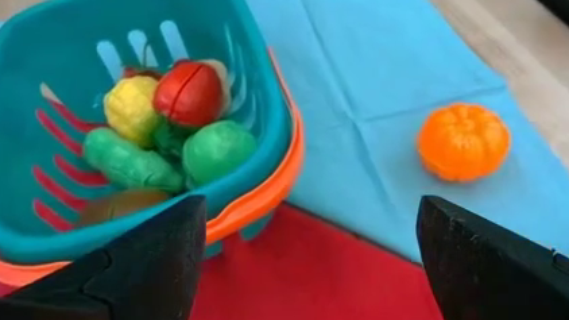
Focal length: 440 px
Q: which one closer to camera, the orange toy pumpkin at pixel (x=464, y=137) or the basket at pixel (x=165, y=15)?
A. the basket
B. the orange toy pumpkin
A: B
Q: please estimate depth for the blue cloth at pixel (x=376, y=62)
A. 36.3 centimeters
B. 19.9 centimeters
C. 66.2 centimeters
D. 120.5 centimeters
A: A
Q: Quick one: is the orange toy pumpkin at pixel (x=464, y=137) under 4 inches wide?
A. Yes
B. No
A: A
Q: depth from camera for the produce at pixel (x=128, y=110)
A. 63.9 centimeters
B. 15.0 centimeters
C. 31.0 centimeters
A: C
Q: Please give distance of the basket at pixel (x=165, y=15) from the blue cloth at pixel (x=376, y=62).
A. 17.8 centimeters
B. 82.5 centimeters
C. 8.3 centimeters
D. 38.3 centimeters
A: A
